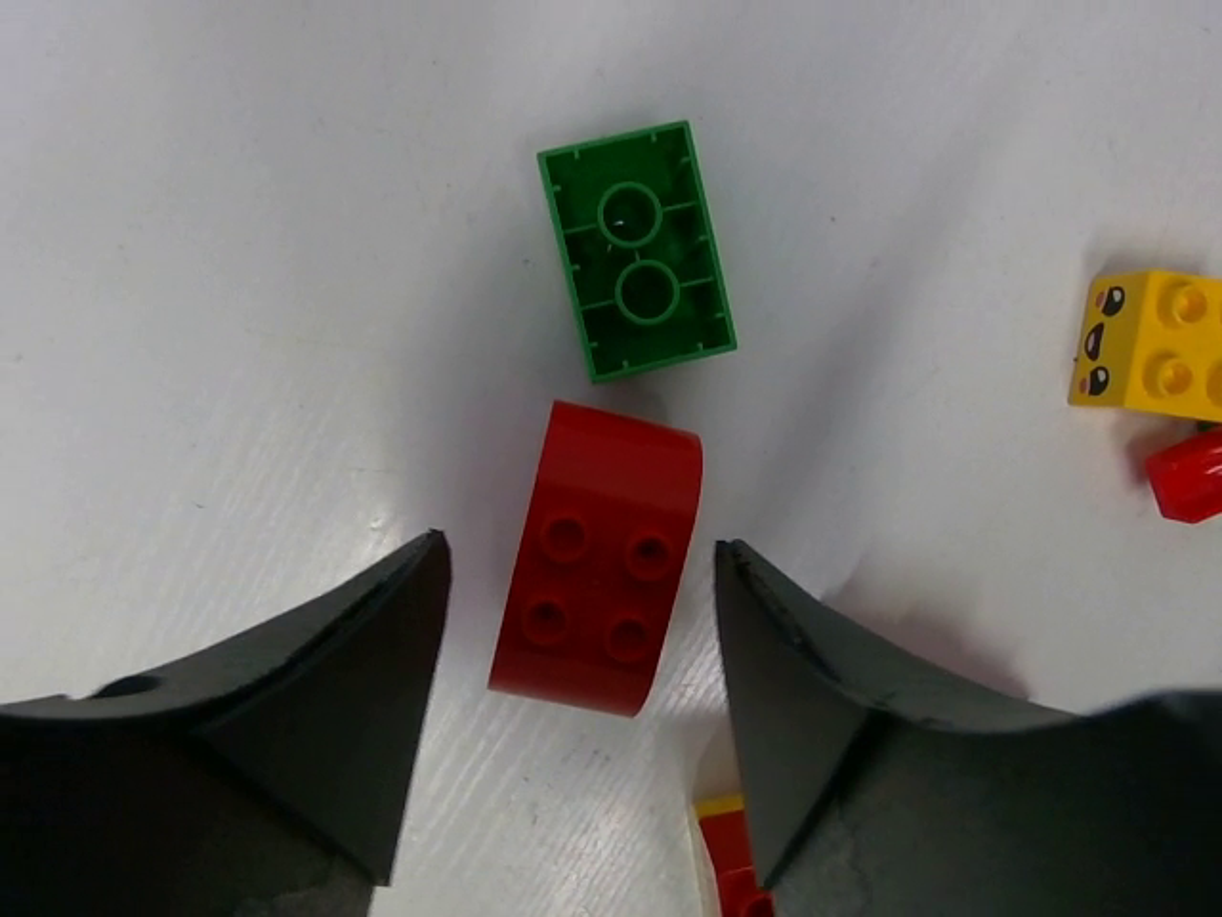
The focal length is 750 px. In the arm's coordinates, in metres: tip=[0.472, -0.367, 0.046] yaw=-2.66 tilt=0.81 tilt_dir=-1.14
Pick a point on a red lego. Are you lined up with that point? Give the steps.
Red lego: at (617, 482)
Spot straight below the gripper: (578, 552)
Gap right in the image ≈ 0.007 m
Gap up in the image ≈ 0.014 m
Image right, in the arm's axes = (cos(yaw), sin(yaw)) = (cos(-2.66), sin(-2.66)) = (-0.886, -0.463)
Image up, in the arm's axes = (-sin(yaw), cos(yaw)) = (0.463, -0.886)
Move = gap right · image right + gap up · image up = 0.007 · (-0.886, -0.463) + 0.014 · (0.463, -0.886) = (0.000, -0.016) m
Goal = tip + move = (0.472, -0.367) + (0.000, -0.016) = (0.472, -0.383) m
Distance to move = √(0.000² + (-0.016)²) = 0.016 m
Lined up (within 0.02 m)? 0.016 < 0.02, so yes
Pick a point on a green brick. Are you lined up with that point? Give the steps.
Green brick: at (625, 195)
Spot straight below the gripper: (578, 552)
Gap right in the image ≈ 0.008 m
Gap up in the image ≈ 0.072 m
Image right, in the arm's axes = (cos(yaw), sin(yaw)) = (cos(-2.66), sin(-2.66)) = (-0.886, -0.463)
Image up, in the arm's axes = (-sin(yaw), cos(yaw)) = (0.463, -0.886)
Move = gap right · image right + gap up · image up = 0.008 · (-0.886, -0.463) + 0.072 · (0.463, -0.886) = (0.026, -0.067) m
Goal = tip + move = (0.472, -0.367) + (0.026, -0.067) = (0.498, -0.434) m
Distance to move = √(0.026² + (-0.067)²) = 0.072 m
Lined up (within 0.02 m)? 0.072 ≥ 0.02, so no
